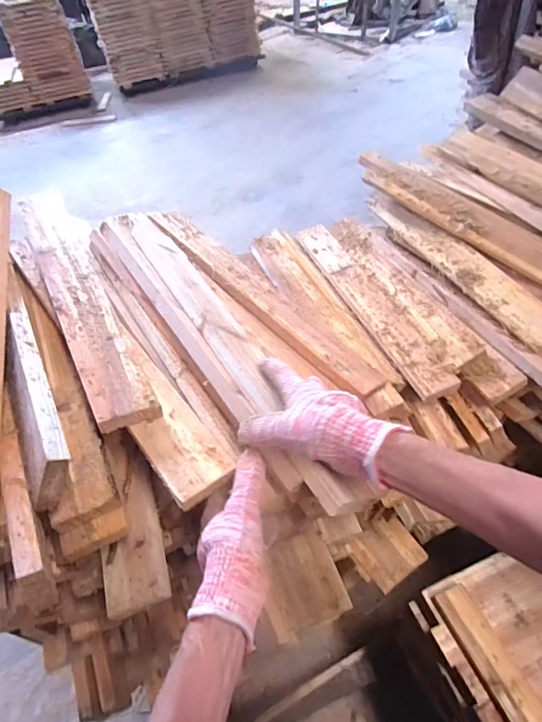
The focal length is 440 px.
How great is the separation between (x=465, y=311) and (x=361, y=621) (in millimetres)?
908

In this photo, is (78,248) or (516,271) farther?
(516,271)

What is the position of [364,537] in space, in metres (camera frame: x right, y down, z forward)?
(0.169, 0.318, 0.800)

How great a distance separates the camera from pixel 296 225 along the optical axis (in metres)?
2.336

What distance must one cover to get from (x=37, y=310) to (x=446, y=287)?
67.6cm

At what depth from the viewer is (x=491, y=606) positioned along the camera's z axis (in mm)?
844

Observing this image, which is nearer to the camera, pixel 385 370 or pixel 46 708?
pixel 385 370

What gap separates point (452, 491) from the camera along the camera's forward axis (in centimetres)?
32.3

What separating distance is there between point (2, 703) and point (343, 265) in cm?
144.6

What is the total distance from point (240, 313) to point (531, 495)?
0.419 metres

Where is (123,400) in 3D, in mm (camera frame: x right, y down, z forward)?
(-149, 40, 449)

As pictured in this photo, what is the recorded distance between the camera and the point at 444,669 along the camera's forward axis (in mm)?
818

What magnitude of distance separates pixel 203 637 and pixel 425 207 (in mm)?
818

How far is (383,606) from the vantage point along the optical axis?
3.978 ft

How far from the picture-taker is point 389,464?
0.343 metres

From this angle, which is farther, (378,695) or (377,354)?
(378,695)

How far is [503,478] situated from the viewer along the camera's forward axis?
31.7 centimetres

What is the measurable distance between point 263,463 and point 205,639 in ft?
0.496

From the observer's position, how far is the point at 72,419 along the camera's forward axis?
484 mm

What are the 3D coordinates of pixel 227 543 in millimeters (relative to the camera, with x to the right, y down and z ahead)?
(-36, 151, 366)

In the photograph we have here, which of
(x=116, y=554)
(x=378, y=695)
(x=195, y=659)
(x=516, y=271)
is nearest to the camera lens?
(x=195, y=659)

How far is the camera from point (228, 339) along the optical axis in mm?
509

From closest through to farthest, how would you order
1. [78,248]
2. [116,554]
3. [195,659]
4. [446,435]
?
[195,659]
[116,554]
[78,248]
[446,435]
